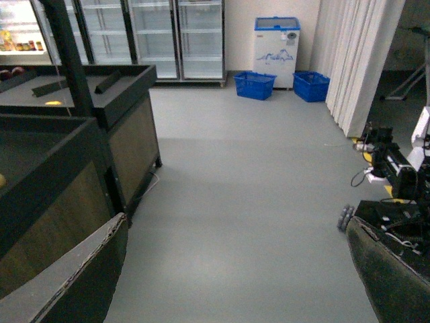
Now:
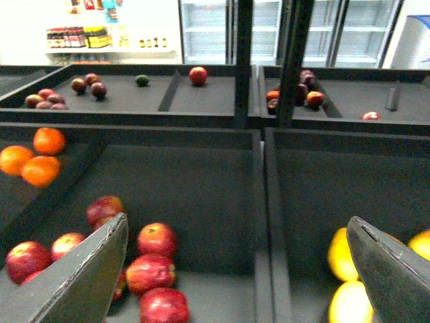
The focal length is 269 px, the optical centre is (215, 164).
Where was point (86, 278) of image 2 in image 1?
on the gripper
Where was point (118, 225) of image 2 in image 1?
on the gripper
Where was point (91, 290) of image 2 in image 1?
on the gripper
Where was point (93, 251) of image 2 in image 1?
on the gripper
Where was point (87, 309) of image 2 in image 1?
on the gripper
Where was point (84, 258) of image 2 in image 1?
on the gripper
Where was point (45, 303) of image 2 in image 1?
on the gripper
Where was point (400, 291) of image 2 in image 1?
on the gripper
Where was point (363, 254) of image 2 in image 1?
on the gripper
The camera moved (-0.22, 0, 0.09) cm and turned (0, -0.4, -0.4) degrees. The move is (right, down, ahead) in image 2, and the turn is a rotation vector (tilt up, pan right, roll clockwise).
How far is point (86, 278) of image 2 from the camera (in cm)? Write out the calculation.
Match in image 1: it moves with the camera, so can't triangulate
Depth ≈ 7.3 cm
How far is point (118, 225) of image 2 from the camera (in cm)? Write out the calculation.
Match in image 1: it moves with the camera, so can't triangulate
Depth ≈ 9.1 cm
